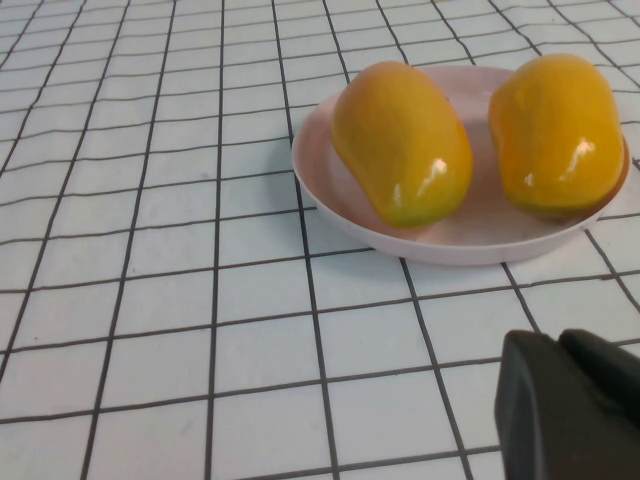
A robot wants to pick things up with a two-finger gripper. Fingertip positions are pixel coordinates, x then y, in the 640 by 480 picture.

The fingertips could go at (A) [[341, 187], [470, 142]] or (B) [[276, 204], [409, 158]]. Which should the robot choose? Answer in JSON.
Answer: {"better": "A", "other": "finger_hits_object"}

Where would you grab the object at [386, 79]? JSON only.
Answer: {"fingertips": [[328, 178], [469, 133]]}

